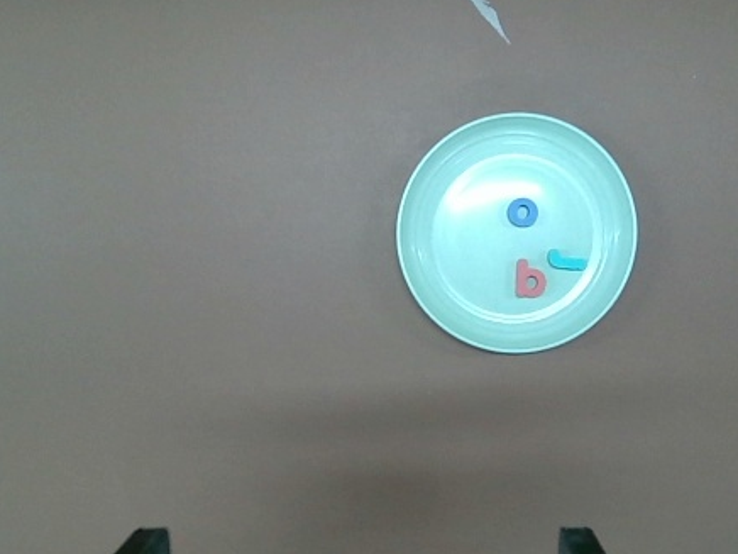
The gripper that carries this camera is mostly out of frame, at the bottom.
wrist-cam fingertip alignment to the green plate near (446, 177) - Right 41 millimetres, up 126 millimetres
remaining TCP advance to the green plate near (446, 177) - 400 millimetres
